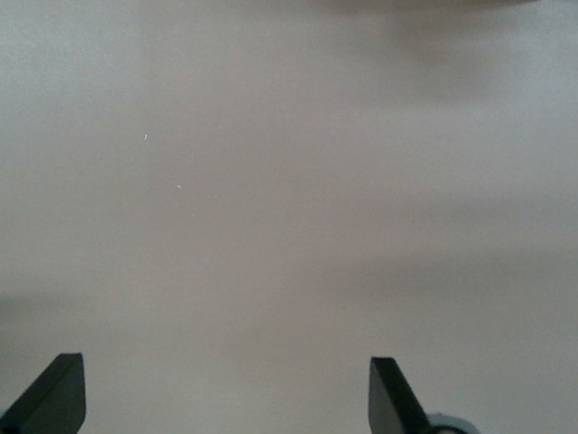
From the viewpoint of this photo, point <567, 251> is 60.1 cm away.
The distance between the camera and point <222, 37> comes out to 51.3 cm.
In camera coordinates, point <423, 107> has a depth of 54.7 cm.
Point <423, 107> and point <255, 93> are 18.9 cm apart.
The depth of point <428, 82> is 54.1 cm.
From the look of it, point <393, 103> is 54.4 cm from the camera.
Measured in 3D, the distance from point <222, 37> to point <567, 251> is 47.9 cm.
Measured from the camera, point <255, 93> is 53.0 cm away.
